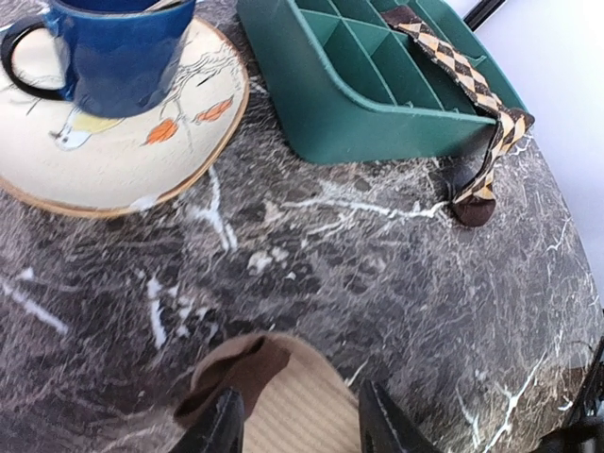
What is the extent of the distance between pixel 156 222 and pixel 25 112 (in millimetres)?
126

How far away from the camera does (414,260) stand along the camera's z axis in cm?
25.1

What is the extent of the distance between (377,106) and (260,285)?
0.126m

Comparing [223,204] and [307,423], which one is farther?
[223,204]

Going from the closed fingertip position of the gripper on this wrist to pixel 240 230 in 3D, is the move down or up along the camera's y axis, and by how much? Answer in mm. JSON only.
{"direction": "up", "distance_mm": 52}

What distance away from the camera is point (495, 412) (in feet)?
0.754

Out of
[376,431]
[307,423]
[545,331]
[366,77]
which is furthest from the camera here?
[545,331]

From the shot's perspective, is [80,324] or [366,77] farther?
[366,77]

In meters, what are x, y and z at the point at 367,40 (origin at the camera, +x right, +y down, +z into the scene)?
(0.069, -0.176, 0.264)

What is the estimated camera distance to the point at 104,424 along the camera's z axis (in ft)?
0.426

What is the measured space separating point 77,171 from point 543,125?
2.581 ft

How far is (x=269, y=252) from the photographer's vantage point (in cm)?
20.5

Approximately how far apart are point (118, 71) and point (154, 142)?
5.6 centimetres

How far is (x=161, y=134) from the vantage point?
194mm

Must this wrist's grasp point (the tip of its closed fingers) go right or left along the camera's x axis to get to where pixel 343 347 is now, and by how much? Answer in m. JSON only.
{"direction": "right", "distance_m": 0.029}

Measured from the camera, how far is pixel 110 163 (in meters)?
0.173

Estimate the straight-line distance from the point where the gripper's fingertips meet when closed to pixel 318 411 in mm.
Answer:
101

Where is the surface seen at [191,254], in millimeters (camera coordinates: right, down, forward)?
(-61, 16, 185)

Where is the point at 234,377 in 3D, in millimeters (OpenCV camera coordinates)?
(-31, 77, 153)

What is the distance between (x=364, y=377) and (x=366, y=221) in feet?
0.381

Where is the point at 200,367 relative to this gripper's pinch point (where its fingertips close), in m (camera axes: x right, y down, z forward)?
(-0.051, 0.019, 0.061)

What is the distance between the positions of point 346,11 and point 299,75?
0.562ft

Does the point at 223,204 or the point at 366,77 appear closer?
the point at 223,204

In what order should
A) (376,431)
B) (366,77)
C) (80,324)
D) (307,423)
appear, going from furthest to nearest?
1. (366,77)
2. (307,423)
3. (80,324)
4. (376,431)

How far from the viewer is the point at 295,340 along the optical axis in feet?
0.599

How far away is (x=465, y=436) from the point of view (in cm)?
20.9

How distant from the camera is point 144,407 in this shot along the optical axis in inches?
5.62
